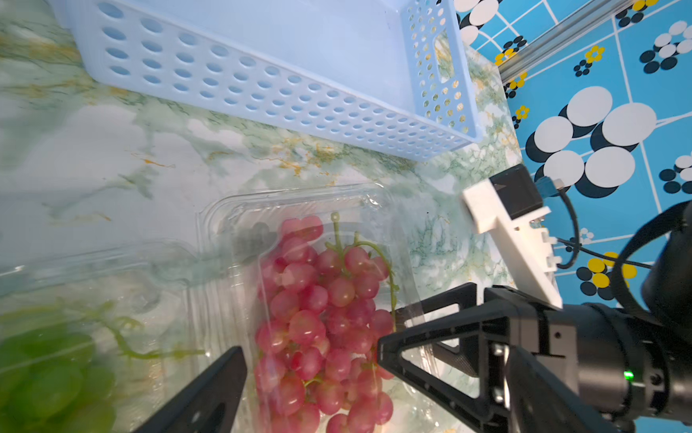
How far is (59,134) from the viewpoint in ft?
0.549

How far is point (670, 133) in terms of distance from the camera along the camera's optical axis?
42.5cm

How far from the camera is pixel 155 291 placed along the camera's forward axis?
0.571 ft

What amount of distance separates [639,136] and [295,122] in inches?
25.81

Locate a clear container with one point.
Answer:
[224, 217]

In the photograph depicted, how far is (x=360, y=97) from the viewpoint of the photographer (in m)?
0.195

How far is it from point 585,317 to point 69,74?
339 millimetres

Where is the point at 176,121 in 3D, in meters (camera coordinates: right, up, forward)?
(-0.119, 0.064, 0.201)

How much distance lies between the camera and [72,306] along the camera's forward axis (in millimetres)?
155

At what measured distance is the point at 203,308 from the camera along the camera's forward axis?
185mm

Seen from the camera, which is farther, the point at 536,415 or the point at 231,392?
the point at 231,392

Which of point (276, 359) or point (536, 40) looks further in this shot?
point (536, 40)

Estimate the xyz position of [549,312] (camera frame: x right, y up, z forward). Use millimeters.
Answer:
(110, -49, 135)

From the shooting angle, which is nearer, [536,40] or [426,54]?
[426,54]

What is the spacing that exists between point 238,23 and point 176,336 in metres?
0.242

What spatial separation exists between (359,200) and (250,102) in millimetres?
130

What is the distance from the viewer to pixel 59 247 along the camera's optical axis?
0.518 feet

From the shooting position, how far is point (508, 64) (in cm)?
63.9
